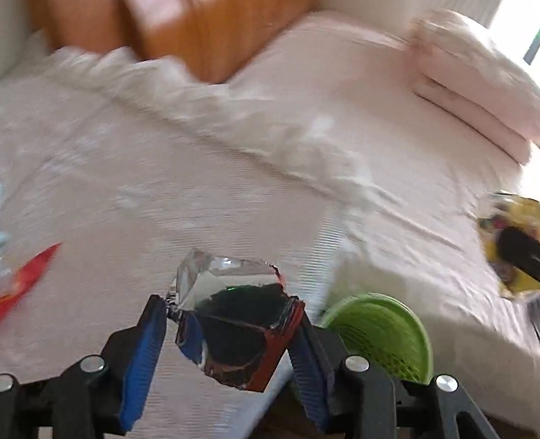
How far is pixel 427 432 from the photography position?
57mm

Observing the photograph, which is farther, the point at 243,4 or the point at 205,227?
the point at 243,4

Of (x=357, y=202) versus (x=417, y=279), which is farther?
(x=417, y=279)

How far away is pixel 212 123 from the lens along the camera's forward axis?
32.3 cm

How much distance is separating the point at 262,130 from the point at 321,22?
129.7 centimetres

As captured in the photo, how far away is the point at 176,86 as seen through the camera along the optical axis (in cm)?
34.5

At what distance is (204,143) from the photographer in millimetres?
312

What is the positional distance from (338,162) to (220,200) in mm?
130

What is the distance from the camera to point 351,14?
1411mm

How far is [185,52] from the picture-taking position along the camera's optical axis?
62.0 centimetres

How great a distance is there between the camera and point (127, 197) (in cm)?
26.4

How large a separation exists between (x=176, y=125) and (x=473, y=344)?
2.521 ft

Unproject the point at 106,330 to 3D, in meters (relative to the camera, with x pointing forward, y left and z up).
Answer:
(0.199, 0.121, -0.083)

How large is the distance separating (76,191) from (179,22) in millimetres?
502

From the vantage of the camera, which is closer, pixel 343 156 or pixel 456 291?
pixel 343 156

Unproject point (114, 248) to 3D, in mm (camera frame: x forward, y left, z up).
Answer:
(236, 129, -24)

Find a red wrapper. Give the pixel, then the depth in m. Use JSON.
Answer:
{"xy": [1, 307], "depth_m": 0.173}

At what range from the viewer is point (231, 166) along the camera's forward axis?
30.0cm

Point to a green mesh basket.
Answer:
(385, 332)
